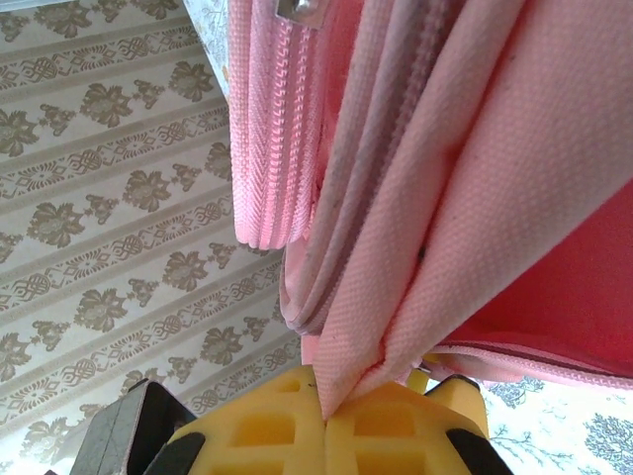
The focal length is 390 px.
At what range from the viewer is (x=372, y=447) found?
0.058 metres

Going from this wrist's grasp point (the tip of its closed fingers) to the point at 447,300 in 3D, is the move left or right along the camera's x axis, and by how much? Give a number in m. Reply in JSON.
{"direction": "right", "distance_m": 0.018}

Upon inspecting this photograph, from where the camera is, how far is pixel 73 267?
1.846 feet

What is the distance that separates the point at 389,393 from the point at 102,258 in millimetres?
608

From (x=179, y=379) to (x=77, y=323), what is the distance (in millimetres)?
175

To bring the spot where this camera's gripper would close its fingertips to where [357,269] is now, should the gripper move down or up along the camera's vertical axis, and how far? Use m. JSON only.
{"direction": "up", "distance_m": 0.030}

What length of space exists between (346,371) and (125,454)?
3.30 inches

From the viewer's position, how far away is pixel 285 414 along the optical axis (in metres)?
0.071

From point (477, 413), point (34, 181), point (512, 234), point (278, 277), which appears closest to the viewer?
point (512, 234)

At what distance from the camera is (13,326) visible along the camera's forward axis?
0.532m

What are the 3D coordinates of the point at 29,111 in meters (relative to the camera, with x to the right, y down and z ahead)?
(-0.415, -0.180, 0.545)

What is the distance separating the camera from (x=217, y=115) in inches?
25.73

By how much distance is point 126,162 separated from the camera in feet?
1.953

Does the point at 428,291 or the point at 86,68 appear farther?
the point at 86,68

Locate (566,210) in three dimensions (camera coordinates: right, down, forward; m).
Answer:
(0.031, -0.003, 0.049)

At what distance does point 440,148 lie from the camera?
0.182 feet

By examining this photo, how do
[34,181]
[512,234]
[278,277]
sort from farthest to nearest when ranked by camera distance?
[278,277], [34,181], [512,234]

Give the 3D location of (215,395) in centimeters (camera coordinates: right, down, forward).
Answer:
(-17.4, 26.4, 64.2)

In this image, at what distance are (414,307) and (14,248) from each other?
0.647m

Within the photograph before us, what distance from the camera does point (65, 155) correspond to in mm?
562

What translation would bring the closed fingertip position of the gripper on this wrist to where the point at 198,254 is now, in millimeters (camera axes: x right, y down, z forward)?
(-201, -7, 543)

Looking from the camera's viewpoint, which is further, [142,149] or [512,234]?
[142,149]

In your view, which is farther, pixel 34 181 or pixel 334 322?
pixel 34 181

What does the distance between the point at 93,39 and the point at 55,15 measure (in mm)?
54

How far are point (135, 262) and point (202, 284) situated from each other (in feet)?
0.356

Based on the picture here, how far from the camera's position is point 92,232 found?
1.883 ft

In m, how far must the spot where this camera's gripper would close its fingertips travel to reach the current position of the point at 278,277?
0.603
